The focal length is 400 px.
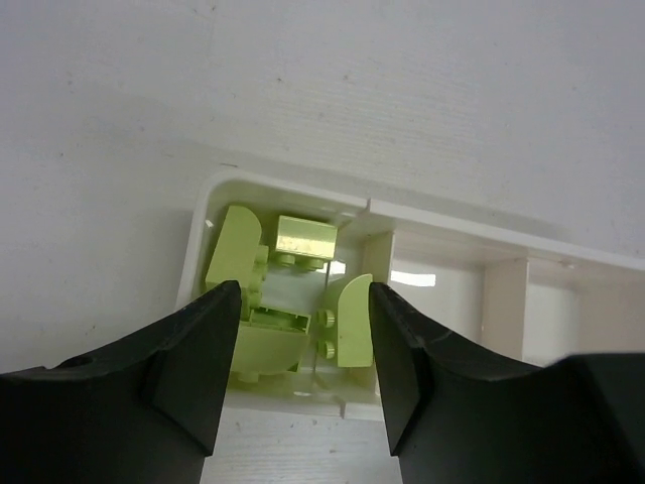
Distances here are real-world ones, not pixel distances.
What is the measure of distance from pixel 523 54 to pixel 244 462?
0.344 metres

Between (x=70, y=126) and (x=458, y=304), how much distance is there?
251mm

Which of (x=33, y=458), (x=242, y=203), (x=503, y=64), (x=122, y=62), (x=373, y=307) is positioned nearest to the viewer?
(x=33, y=458)

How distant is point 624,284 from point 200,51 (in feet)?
0.997

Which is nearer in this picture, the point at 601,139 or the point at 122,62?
the point at 122,62

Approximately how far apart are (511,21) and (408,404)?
12.87 inches

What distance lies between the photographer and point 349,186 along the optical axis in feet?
0.824

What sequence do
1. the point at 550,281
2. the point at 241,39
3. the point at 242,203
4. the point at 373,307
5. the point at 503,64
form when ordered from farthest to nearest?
the point at 503,64 → the point at 550,281 → the point at 241,39 → the point at 242,203 → the point at 373,307

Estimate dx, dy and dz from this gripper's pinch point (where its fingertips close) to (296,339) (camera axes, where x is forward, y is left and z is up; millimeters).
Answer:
(23, 6, -24)

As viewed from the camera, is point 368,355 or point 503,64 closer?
point 368,355

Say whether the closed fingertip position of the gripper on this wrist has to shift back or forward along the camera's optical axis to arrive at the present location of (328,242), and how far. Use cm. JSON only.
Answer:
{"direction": "forward", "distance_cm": 5.7}

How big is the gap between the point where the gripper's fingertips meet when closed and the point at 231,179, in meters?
0.062

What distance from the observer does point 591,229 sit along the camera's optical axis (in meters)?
0.298

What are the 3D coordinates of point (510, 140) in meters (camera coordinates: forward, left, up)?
(0.289, -0.137, 0.079)

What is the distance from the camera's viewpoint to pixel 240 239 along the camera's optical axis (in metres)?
0.189

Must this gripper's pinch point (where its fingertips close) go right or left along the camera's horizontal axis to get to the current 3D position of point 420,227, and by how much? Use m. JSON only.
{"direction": "right", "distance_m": 0.054}

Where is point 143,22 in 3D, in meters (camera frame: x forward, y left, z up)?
(0.231, 0.107, 0.133)

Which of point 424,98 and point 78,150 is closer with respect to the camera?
point 78,150

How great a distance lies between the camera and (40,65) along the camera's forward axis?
0.213m

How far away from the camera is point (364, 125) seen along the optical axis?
259mm

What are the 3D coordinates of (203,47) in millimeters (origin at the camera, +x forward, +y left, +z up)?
(238, 74, 122)

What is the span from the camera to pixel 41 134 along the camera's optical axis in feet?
0.686

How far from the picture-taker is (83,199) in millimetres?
210

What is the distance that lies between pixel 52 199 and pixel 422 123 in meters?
0.229

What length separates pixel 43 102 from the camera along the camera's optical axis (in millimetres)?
211

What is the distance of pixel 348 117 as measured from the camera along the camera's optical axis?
25.7 centimetres

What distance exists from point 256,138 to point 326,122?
0.152 ft
